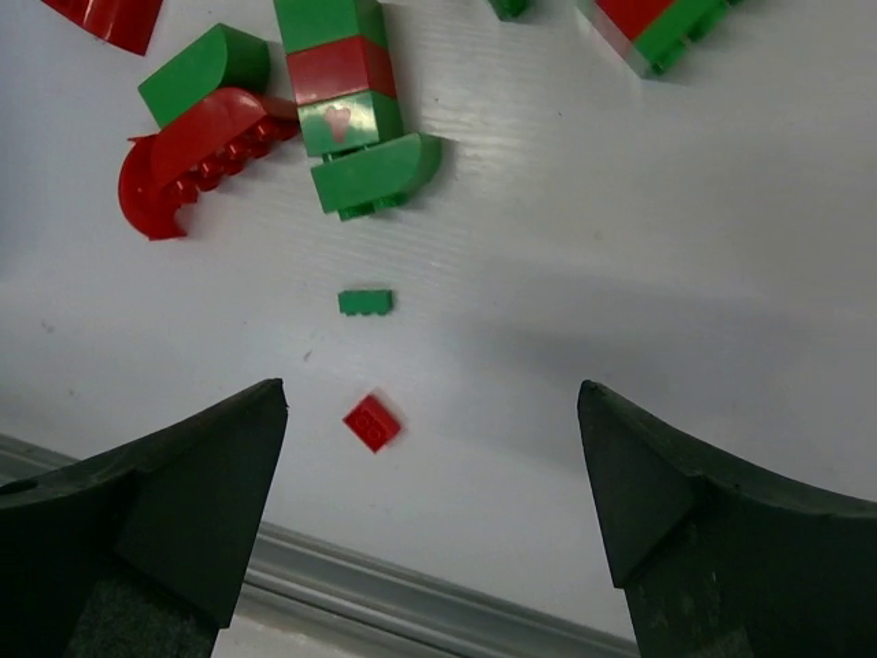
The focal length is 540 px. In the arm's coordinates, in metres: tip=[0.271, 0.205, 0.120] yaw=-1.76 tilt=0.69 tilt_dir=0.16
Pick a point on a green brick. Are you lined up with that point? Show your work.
Green brick: pixel (226, 58)
Where the gripper would land, going straight down: (499, 318)
Error right in the picture ≈ -0.103 m
Error up in the picture ≈ 0.107 m
Picture right, in the arm's axes = (cos(yaw), sin(yaw)) = (cos(-1.76), sin(-1.76)) = (-0.188, -0.982)
Picture up, in the arm's axes = (-sin(yaw), cos(yaw)) = (0.982, -0.188)
Move = error right · picture right + error up · picture up = -0.103 · (-0.188, -0.982) + 0.107 · (0.982, -0.188) = (0.124, 0.081) m
Goal = tip + move = (0.271, 0.205) + (0.124, 0.081) = (0.395, 0.286) m
Length of the move = √(0.124² + 0.081²) = 0.148 m
Lined up (within 0.02 m)? 0.148 ≥ 0.02, so no
